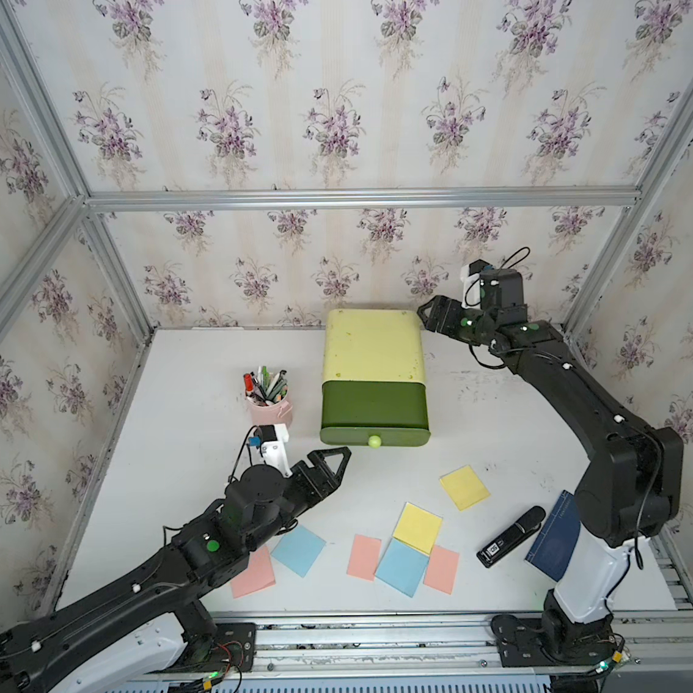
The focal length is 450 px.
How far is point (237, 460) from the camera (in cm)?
55.7
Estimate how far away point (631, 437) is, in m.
0.51
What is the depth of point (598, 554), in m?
0.55
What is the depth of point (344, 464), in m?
0.69
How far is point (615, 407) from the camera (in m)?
0.53
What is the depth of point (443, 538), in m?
0.86
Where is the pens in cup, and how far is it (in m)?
(261, 386), 0.982 m
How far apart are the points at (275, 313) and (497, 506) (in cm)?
73.6
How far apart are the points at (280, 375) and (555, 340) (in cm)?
55.0
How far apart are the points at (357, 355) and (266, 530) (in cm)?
38.3
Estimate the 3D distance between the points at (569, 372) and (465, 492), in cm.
43.2
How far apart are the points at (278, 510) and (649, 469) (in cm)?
45.9
